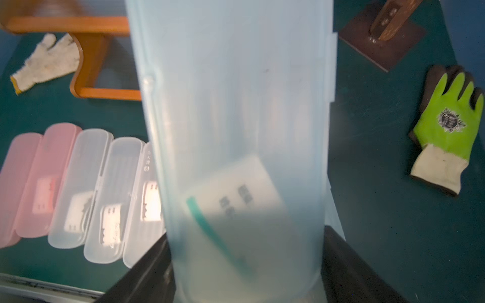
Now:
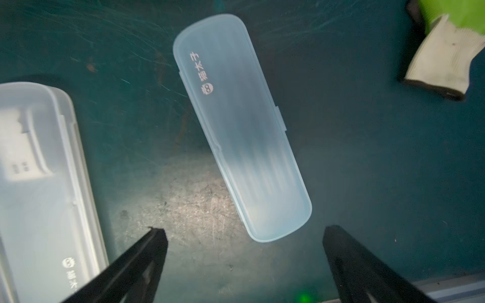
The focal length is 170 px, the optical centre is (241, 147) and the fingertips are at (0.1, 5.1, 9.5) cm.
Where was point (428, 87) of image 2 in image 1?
[429, 183]
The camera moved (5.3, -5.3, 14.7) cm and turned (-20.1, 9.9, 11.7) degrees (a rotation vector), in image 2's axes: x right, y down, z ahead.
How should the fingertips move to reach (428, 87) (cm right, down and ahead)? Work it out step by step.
Same point in image 1: (429, 183)
Lens distortion: small
Without the rotation = (429, 183) rotated by (20.1, -9.9, -11.7) degrees = (374, 91)
Disparity in x = 374 - 428 = -54 px
Pixels from centre = 374 - 241 = 133 px
Depth = (focal length * move right - pixels from centre * move ahead) / disparity = (170 * 5.3 - 133 * 14.7) / (-54) = (901 - 1955.1) / (-54) = -1054.1 / (-54) = 19.5 cm
Right of the camera ~ 21.6 cm
Down from the camera ~ -6.4 cm
Offset = (right, down, depth) - fingertips = (21.6, -6.4, 19.5) - (0.1, 5.1, 9.5) = (21.5, -11.5, 10.0) cm
Between the fingers? no
